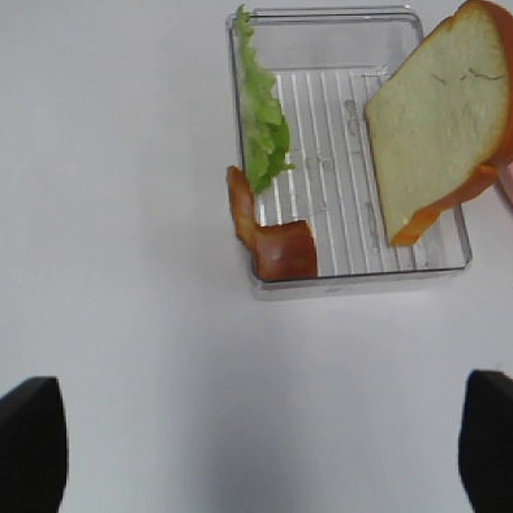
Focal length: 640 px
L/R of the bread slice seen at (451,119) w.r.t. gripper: right
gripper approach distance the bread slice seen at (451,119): 0.267 meters
